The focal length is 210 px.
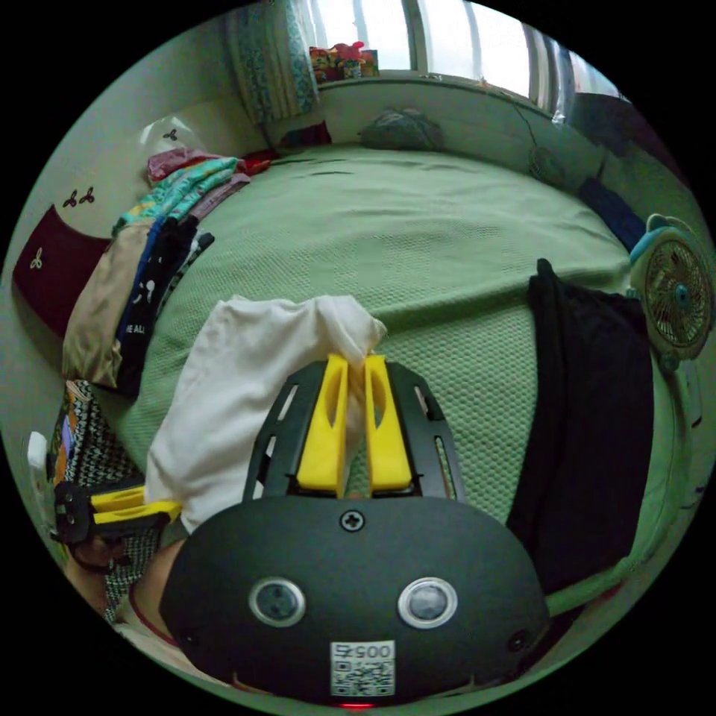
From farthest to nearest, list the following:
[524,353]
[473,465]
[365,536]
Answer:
[524,353], [473,465], [365,536]

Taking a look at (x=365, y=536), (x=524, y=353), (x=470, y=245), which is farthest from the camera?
(x=470, y=245)

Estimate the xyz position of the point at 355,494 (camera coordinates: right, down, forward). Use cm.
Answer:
(-0.4, 11.0, 15.5)

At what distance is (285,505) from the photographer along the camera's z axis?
4.7 centimetres

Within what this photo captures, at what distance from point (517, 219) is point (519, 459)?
482 millimetres

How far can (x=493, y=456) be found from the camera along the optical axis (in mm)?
152

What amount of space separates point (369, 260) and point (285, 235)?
181 millimetres

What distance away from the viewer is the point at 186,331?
0.851ft

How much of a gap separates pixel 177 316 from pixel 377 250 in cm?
35.3

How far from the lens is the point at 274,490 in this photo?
0.184 ft

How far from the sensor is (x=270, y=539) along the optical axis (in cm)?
3.9

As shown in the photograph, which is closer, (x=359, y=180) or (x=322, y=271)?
(x=322, y=271)

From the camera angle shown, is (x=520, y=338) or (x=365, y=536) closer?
(x=365, y=536)

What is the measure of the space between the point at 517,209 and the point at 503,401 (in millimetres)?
535

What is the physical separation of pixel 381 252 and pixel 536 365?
251 mm

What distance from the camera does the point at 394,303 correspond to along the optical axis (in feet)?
0.773

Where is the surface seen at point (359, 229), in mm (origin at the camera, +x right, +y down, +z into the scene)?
(-2, -223, 309)

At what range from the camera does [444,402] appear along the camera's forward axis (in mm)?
180

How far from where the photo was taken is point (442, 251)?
0.275m

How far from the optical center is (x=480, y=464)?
152 millimetres

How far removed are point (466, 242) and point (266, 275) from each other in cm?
31.8

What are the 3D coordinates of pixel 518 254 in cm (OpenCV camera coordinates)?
(25.9, -17.6, 25.6)

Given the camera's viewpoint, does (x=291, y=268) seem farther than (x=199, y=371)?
Yes
